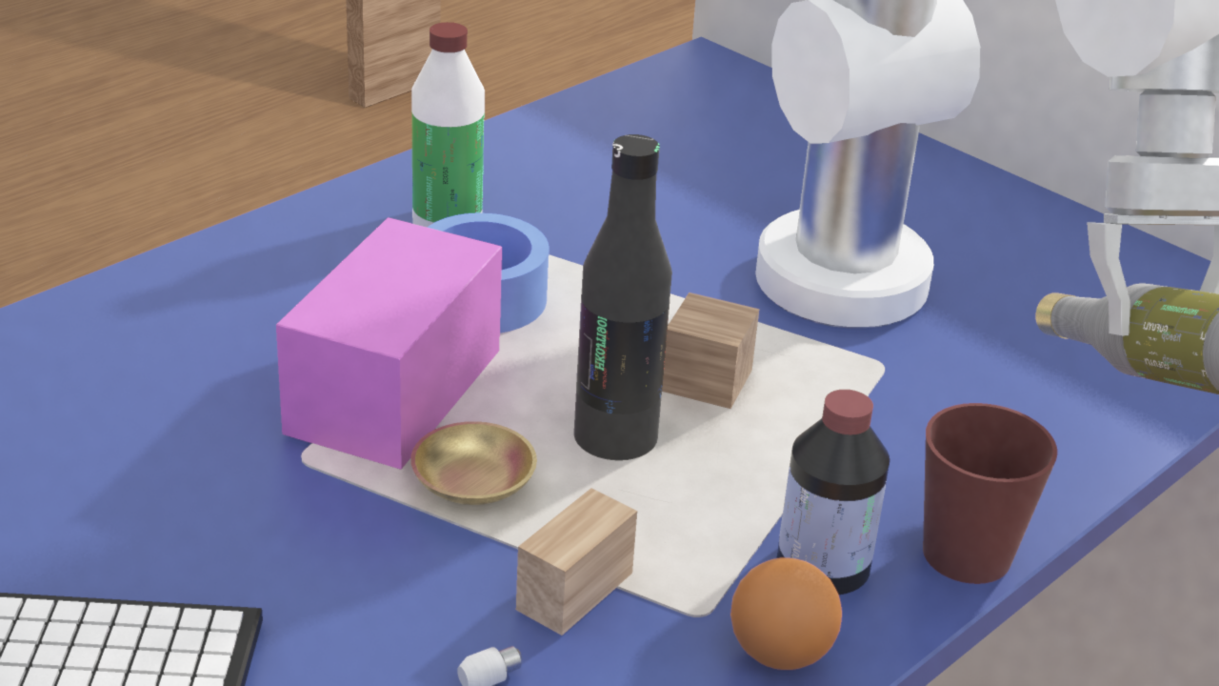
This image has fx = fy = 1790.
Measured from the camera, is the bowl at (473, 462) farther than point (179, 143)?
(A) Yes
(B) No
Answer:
B
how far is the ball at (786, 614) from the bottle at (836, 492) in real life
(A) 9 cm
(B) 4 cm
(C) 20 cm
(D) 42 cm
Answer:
A
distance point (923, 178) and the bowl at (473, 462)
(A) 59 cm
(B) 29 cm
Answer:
A
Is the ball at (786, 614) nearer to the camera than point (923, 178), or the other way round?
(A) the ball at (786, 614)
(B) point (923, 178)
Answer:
A
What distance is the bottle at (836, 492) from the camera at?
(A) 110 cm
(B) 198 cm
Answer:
A
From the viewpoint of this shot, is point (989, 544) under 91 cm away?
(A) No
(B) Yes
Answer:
A
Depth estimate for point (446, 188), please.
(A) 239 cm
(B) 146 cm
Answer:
B
